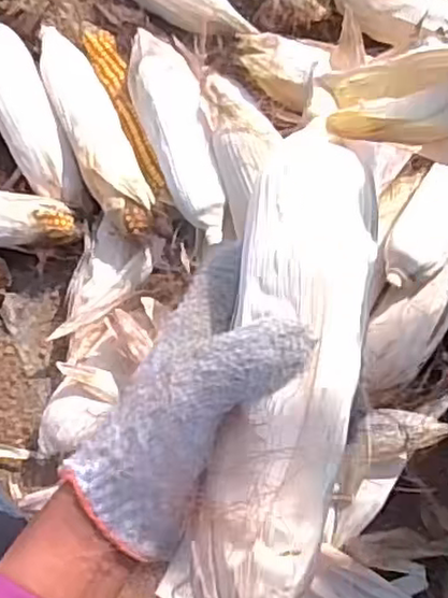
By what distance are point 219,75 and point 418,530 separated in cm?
50.4

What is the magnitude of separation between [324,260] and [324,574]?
18.90 inches

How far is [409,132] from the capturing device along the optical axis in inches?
12.47

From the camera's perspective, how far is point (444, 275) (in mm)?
678

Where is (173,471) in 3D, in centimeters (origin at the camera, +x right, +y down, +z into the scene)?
(-2.0, 7.0, 28.7)

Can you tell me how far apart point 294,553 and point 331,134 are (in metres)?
0.181

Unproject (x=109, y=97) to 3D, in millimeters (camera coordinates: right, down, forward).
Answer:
(-119, -212, 746)

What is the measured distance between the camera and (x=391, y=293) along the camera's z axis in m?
0.677

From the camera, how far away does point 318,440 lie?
0.291m

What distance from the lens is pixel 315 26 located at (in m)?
0.721

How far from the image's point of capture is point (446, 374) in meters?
0.705

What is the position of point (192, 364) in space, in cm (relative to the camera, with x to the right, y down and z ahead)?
(-1.2, 2.6, 28.2)

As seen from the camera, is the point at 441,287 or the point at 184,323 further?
the point at 441,287

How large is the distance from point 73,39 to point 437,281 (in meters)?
0.461

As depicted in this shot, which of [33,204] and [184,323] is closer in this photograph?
[184,323]

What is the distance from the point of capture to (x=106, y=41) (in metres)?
0.753

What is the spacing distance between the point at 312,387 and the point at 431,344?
1.448ft

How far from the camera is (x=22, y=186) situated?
2.557 feet

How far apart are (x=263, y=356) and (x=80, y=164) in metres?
0.499

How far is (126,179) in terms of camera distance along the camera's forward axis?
699mm
